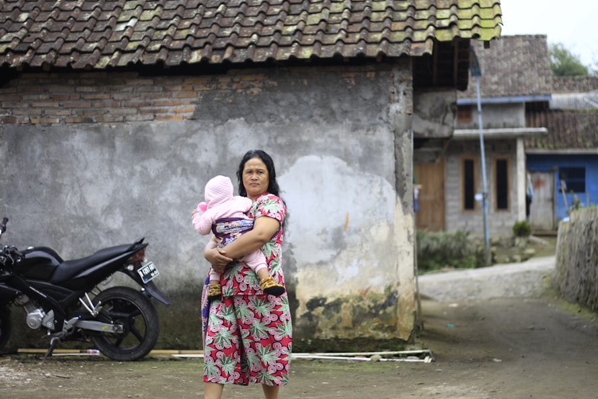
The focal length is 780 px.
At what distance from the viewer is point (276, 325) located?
4.65 metres

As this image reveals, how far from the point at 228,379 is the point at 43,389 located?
2043mm

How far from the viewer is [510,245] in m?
24.5

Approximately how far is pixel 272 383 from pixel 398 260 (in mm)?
3311

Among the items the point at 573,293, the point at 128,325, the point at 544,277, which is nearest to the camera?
the point at 128,325

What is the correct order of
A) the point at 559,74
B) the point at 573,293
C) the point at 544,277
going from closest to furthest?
the point at 573,293
the point at 544,277
the point at 559,74

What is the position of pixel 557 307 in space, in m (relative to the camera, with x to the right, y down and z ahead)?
(4.61, 1.93, 13.86)

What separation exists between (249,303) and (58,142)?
4447mm

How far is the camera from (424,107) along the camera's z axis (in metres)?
10.1

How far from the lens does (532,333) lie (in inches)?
426

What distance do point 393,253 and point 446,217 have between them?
1848cm

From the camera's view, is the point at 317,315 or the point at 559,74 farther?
the point at 559,74

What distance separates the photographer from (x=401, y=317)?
7.68 metres

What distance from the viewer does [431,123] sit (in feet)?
32.9

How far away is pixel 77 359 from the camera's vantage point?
7522 millimetres

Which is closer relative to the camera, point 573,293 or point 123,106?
point 123,106

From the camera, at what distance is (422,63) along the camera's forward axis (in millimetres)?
9392

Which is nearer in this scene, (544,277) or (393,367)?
(393,367)

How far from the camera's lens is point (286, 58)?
7454 millimetres

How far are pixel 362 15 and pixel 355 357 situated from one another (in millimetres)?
3449

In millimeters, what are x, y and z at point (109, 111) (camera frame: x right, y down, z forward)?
(-1983, -925, 8209)

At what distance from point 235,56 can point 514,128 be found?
1957cm

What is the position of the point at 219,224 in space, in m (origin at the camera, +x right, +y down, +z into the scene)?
(-0.48, 0.15, 4.69)
